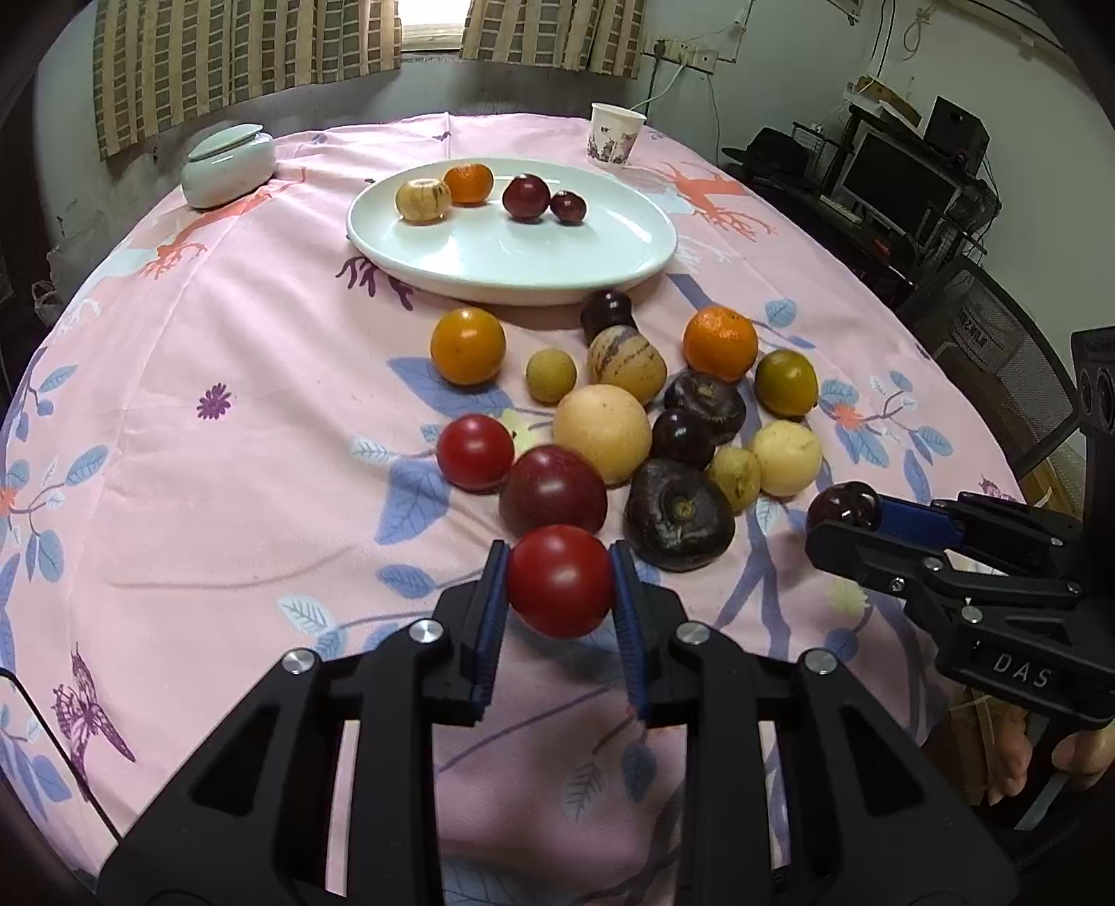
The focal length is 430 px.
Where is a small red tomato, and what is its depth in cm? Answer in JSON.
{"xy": [559, 571], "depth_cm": 10.4}
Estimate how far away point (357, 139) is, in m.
0.471
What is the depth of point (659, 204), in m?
0.402
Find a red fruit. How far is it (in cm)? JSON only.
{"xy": [555, 486], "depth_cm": 15.0}
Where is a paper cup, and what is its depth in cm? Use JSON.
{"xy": [613, 133], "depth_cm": 43.1}
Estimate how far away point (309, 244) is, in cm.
28.2
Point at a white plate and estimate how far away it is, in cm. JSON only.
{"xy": [474, 256], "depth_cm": 28.4}
